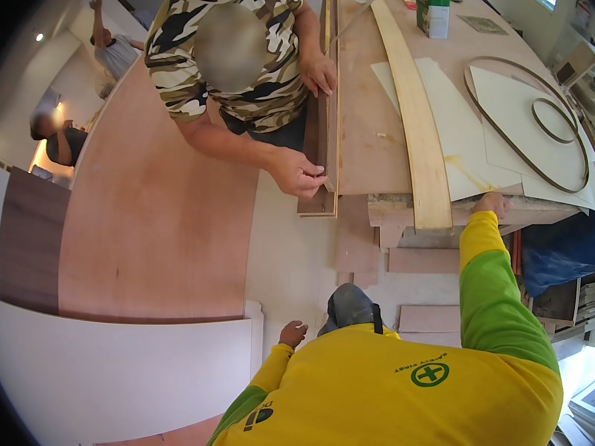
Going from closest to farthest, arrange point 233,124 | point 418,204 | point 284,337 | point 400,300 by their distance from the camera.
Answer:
point 418,204
point 284,337
point 233,124
point 400,300

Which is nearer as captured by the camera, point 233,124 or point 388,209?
point 388,209

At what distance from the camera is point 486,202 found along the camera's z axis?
44.3 centimetres

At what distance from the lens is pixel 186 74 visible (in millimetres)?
387

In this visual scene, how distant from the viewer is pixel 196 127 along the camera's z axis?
485 mm

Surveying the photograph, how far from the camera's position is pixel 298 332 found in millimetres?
672

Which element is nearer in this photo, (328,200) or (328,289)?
(328,200)

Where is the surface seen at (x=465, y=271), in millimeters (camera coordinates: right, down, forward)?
(276, 81, 301)

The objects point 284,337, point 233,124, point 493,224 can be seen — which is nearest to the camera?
point 493,224

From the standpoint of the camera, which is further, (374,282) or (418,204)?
(374,282)

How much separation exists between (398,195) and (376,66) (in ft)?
1.821

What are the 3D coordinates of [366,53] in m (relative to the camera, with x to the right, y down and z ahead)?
(0.273, -0.722, 0.745)

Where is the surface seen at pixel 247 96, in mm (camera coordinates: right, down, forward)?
(-150, -361, 577)

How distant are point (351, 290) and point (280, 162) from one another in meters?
0.551

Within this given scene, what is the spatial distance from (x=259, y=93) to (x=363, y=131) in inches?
12.91

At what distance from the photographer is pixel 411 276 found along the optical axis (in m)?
1.228

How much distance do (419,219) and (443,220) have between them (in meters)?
0.063

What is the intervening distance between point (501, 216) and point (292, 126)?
75.7cm

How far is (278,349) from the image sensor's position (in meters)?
0.561

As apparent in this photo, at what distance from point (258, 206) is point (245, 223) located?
0.181m

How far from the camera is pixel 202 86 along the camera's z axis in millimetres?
442

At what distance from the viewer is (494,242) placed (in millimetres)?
301

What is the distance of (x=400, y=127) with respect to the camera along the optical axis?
59.2 cm
